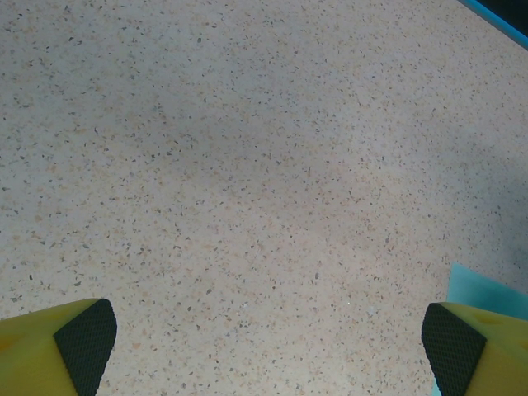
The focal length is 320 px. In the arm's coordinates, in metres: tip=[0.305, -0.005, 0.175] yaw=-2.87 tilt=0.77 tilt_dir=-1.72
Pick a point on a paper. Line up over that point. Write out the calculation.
Paper: at (472, 289)
Where the gripper would land: (190, 284)
Gap right in the picture: about 0.297 m
Gap up in the picture: about -0.008 m
Picture right, in the arm's axes = (cos(yaw), sin(yaw)) = (cos(-2.87), sin(-2.87)) = (-0.963, -0.268)
Picture up, in the arm's axes = (-sin(yaw), cos(yaw)) = (0.268, -0.963)
Move = gap right * picture right + gap up * picture up = 0.297 * (-0.963, -0.268) + (-0.008) * (0.268, -0.963) = (-0.288, -0.072) m
New position = tip + move = (0.305, -0.005) + (-0.288, -0.072) = (0.017, -0.077) m
Length of the move = sqrt((-0.288)^2 + (-0.072)^2) = 0.297 m
Lined up to begin with (within 0.02 m)? 0.297 >= 0.02, so no
